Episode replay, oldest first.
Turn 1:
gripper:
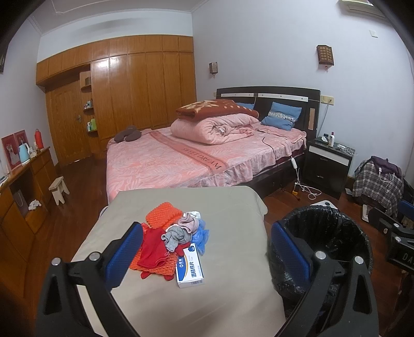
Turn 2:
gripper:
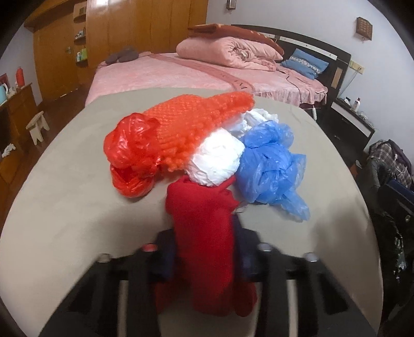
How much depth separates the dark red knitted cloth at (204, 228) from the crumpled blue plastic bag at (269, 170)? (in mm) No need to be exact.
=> I'd say 36 mm.
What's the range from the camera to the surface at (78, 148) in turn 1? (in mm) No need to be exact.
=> The surface at (78, 148) in turn 1 sits about 2686 mm away.
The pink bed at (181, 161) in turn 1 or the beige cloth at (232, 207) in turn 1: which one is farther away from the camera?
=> Probably the pink bed.
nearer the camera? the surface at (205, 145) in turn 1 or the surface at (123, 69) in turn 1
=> That's the surface at (205, 145) in turn 1.
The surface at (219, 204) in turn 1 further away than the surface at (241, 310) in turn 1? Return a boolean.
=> True
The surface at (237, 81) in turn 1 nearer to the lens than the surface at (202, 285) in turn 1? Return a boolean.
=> False
